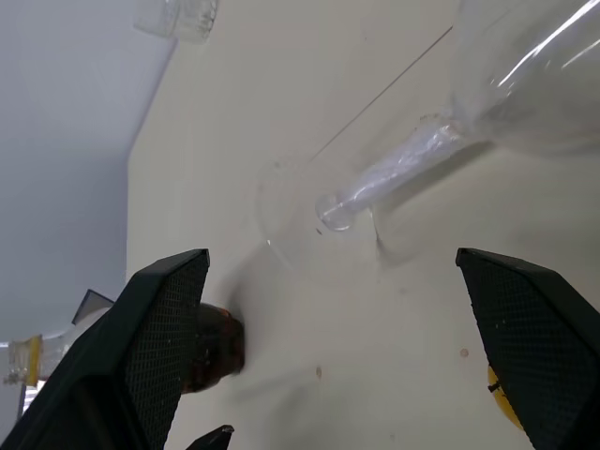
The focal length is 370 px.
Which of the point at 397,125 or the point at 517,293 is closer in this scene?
the point at 517,293

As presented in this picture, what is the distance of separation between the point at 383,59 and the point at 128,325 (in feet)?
0.663

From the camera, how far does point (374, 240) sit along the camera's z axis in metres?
0.202

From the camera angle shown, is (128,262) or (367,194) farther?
(128,262)

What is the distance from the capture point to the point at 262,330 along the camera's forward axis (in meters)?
0.285

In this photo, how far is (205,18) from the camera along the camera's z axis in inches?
17.18

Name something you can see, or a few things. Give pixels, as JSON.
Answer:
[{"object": "wine glass", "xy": [412, 159]}]

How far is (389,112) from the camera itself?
0.202 metres

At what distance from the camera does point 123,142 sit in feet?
2.435

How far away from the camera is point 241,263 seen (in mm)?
319

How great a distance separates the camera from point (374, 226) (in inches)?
7.96

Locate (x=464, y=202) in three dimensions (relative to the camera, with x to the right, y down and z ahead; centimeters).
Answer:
(7.4, -0.9, 15.9)

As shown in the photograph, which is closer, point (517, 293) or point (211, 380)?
point (517, 293)

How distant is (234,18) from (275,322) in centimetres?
31.5

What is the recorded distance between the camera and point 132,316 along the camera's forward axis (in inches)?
2.51

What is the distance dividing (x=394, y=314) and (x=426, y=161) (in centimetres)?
7.7

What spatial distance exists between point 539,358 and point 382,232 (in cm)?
12.9

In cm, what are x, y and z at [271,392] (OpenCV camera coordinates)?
(-1.6, 12.1, 26.5)
